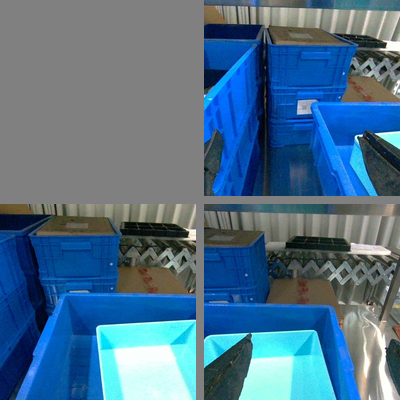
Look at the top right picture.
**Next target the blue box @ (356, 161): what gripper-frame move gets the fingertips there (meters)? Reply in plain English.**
0.211 meters to the right, 0.307 meters down and 0.235 meters forward from the fingertips.

